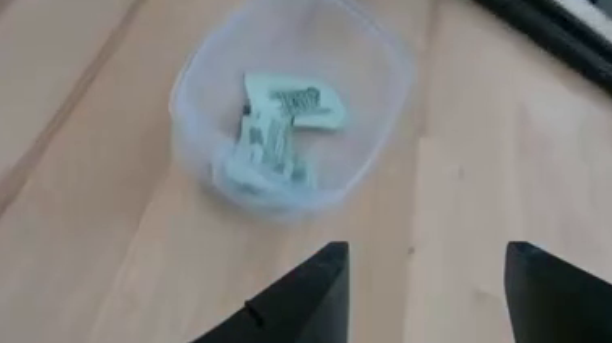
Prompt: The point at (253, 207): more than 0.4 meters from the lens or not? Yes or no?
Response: no

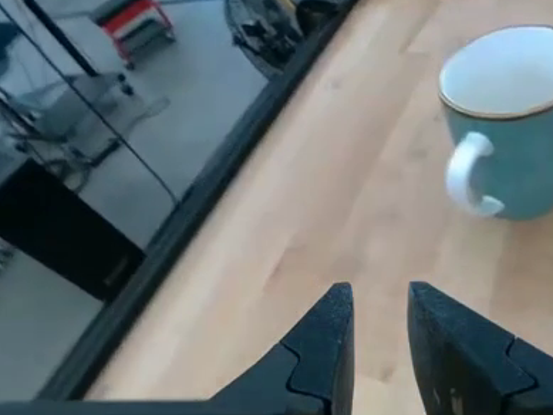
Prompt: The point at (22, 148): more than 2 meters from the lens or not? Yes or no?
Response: yes

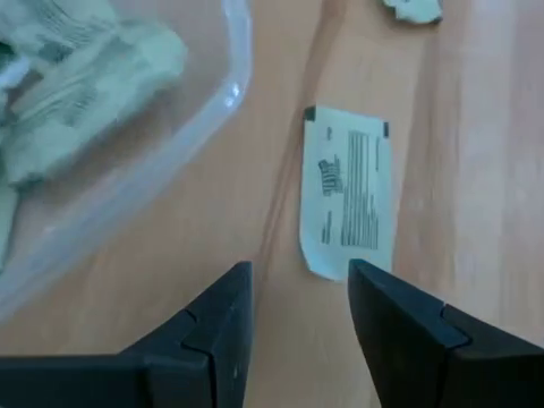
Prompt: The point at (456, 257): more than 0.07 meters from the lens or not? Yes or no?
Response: yes

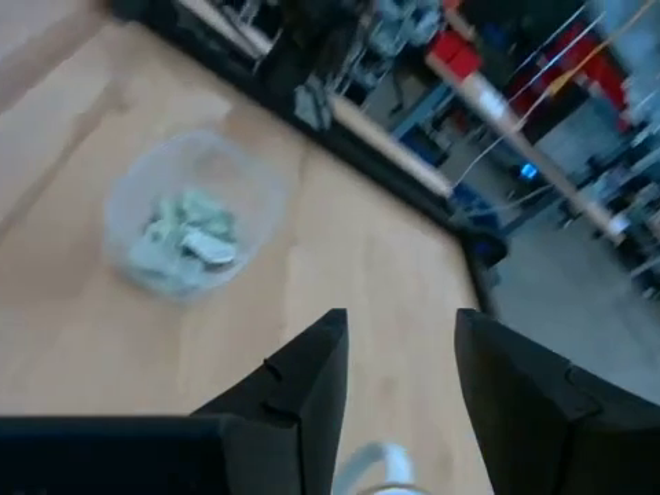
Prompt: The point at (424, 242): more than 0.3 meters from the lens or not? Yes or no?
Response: yes

